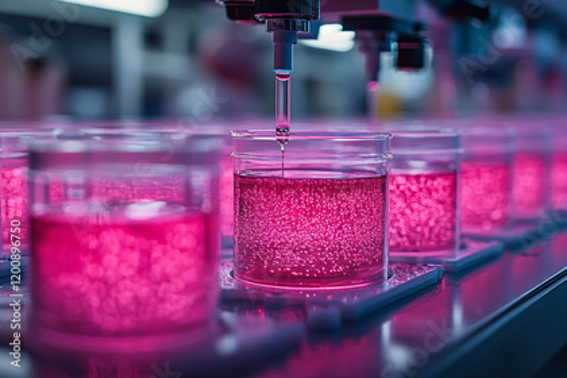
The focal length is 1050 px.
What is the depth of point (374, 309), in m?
0.440
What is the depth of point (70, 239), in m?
0.382
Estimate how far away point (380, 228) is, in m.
0.473
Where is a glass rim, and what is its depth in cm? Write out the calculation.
Pixel: (122, 143)
Edge pixels: (29, 145), (216, 143)
Size in pixels = sqrt((216 - 29)^2 + (145 - 143)^2) = 187 px
Real size: about 6.9 cm
Distance = focal length * real size / size in pixels = 1050 * 6.9 / 187 = 38.7 cm
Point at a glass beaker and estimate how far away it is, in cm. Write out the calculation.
Pixel: (124, 242)
Edge pixels: (114, 350), (132, 137)
Size in pixels = sqrt((132 - 114)^2 + (350 - 137)^2) = 214 px
Real size: about 7.9 cm
Distance = focal length * real size / size in pixels = 1050 * 7.9 / 214 = 38.8 cm
